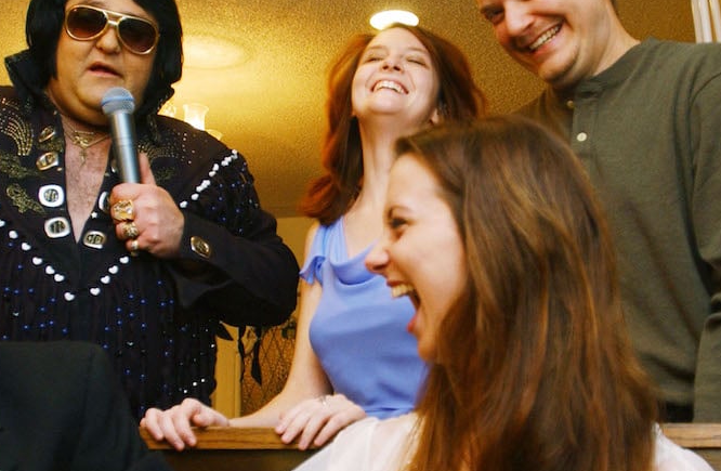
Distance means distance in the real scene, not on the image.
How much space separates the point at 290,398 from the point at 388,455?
667 millimetres

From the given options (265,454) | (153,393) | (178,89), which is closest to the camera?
(265,454)

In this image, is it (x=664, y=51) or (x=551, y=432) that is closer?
(x=551, y=432)

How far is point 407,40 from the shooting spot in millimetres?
2246

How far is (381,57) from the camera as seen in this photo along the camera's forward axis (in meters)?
2.24

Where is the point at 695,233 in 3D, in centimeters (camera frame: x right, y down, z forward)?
(57, 0, 183)

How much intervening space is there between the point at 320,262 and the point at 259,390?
660 centimetres

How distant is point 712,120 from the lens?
183cm

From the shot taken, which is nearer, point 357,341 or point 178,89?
point 357,341

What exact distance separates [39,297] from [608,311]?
3.60 ft

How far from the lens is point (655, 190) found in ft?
6.12

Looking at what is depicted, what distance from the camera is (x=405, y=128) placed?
2.22m

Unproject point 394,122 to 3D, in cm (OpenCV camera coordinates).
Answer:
(7, -23, 220)

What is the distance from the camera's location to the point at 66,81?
6.91 feet

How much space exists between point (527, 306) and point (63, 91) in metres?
1.23

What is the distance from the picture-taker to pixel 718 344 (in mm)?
1650

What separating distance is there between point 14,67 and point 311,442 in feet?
3.51

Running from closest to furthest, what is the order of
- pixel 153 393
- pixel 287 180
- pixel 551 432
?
pixel 551 432, pixel 153 393, pixel 287 180

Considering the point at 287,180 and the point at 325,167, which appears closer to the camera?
the point at 325,167

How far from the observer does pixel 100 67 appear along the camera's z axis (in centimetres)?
208

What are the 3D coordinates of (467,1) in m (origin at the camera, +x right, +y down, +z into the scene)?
(0.46, -1.01, 4.60)

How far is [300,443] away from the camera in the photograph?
5.24 feet

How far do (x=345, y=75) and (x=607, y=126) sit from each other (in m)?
0.59
